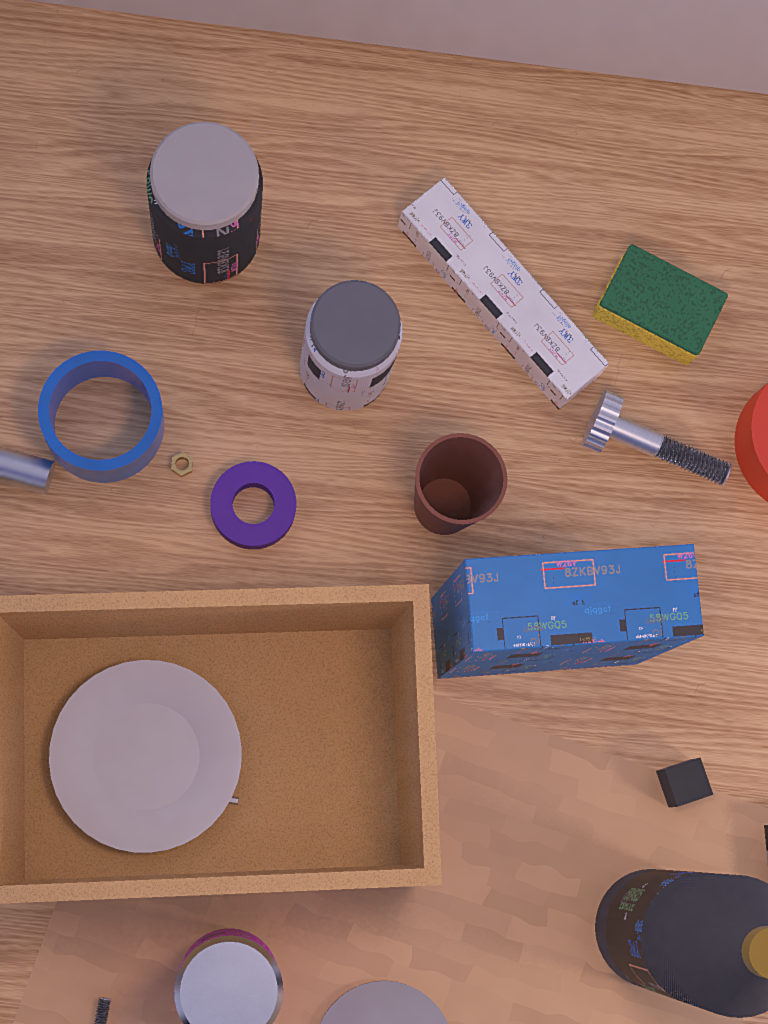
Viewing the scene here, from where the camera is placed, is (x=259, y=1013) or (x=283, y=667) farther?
(x=283, y=667)

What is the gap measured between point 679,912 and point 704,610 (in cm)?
33.4

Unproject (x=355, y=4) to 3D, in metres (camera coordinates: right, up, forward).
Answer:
(-0.022, 0.395, 1.415)

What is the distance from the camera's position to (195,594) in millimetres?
1219

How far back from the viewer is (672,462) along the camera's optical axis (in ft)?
4.65

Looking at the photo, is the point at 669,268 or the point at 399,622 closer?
the point at 399,622

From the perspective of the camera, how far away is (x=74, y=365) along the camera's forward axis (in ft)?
4.48

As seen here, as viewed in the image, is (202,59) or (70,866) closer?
(70,866)

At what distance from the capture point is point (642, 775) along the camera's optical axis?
1394 millimetres

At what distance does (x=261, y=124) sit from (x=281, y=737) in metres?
0.49

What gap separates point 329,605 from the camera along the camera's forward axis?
1237mm

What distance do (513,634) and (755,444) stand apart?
1.027ft

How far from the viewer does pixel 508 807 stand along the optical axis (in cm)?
138.1

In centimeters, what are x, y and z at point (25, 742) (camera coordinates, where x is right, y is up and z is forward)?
(-26.7, -17.2, 135.6)

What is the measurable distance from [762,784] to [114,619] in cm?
51.5

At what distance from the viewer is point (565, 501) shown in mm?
1428

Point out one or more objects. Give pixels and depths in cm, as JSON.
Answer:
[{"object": "jar", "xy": [205, 202], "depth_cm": 130.2}]

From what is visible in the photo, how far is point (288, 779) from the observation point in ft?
4.49
